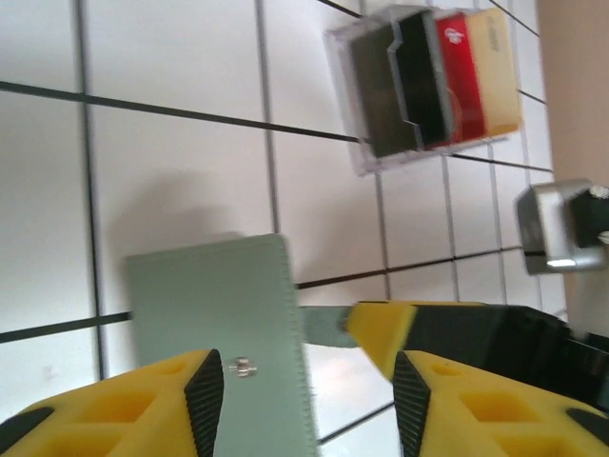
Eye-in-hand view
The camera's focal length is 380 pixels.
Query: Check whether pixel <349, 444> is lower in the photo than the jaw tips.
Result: Yes.
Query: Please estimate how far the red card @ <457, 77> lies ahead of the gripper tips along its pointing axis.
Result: 21.7 centimetres.
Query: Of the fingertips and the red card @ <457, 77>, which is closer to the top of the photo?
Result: The red card @ <457, 77> is nearer the top of the photo than the fingertips.
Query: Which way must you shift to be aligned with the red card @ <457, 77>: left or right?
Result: Should be right.
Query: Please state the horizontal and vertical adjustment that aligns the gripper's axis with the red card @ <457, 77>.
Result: Move 10.7 centimetres to the right and 5.2 centimetres up.
